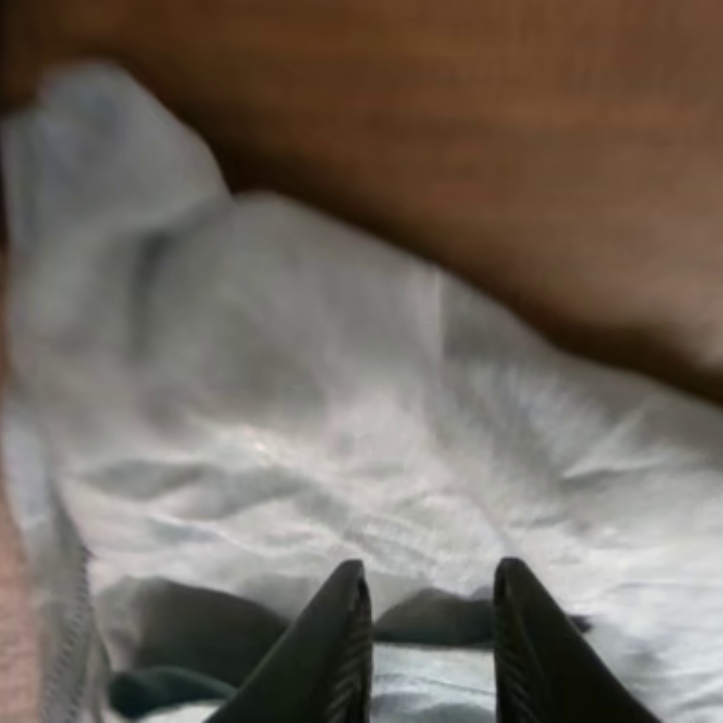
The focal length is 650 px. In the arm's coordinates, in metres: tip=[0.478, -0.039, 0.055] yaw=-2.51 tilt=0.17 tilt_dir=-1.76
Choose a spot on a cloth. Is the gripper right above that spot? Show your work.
Cloth: pixel (290, 410)
Spot straight below the gripper: (411, 475)
Gap right in the picture ~ -0.023 m
Gap up in the picture ~ 0.017 m
Picture right, in the arm's axes = (cos(yaw), sin(yaw)) = (cos(-2.51), sin(-2.51)) = (-0.807, -0.590)
Picture up, in the arm's axes = (-sin(yaw), cos(yaw)) = (0.590, -0.807)
Move = gap right * picture right + gap up * picture up = -0.023 * (-0.807, -0.590) + 0.017 * (0.590, -0.807) = (0.029, 0.000) m
Goal = tip + move = (0.478, -0.039) + (0.029, 0.000) = (0.507, -0.039) m
Distance to move = sqrt(0.029**2 + 0.000**2) = 0.029 m
Lined up (within 0.02 m)? 0.029 >= 0.02, so no
